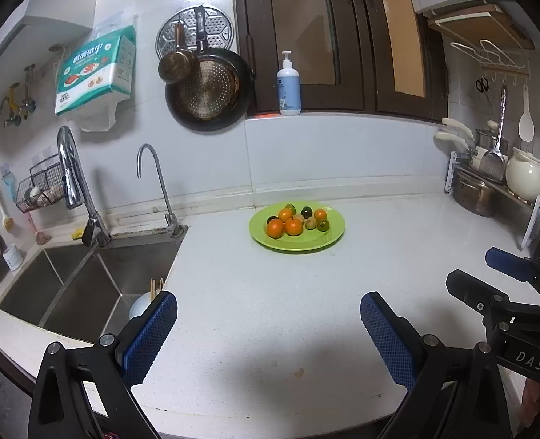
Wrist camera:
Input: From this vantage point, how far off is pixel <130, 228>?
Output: Close to 611 mm.
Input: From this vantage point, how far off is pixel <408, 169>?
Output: Close to 631 mm.
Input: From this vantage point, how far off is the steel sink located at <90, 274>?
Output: Close to 494 mm.
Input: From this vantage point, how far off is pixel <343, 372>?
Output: Close to 213 mm.
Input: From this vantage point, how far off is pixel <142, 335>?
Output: Close to 68 mm.
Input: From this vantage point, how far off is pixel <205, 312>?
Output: Close to 318 mm.
